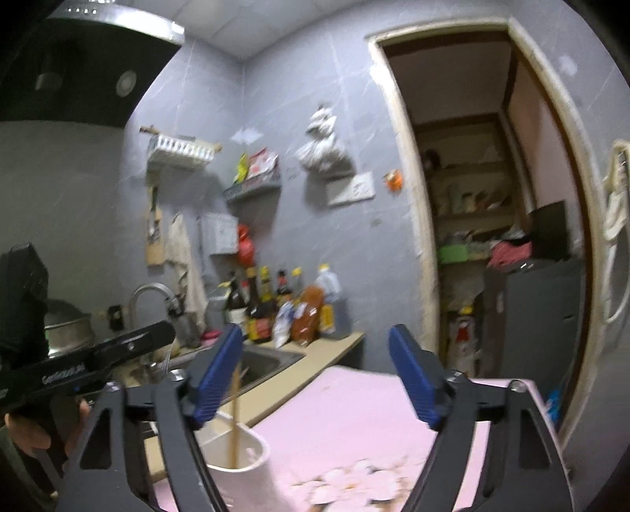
more distant of the spot at pixel (157, 232) / the spot at pixel (492, 131): The spot at pixel (492, 131).
the spot at pixel (321, 221) or the spot at pixel (410, 306) in front: The spot at pixel (410, 306).
nearer to lens (the spot at pixel (123, 250) / the spot at pixel (442, 341)): The spot at pixel (123, 250).
the spot at pixel (271, 214) depth from viewpoint: 101cm.
